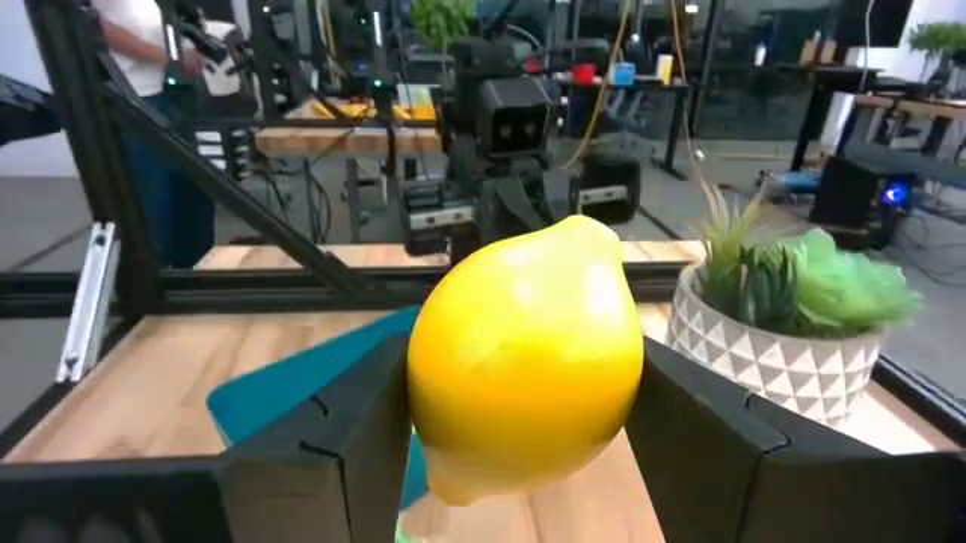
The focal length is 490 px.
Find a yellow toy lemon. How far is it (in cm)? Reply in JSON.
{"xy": [529, 338], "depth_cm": 8.0}
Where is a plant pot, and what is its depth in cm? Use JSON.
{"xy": [803, 371], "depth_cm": 29.3}
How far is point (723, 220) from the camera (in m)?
0.335
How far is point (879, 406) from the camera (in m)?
0.424
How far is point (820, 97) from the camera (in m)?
3.543
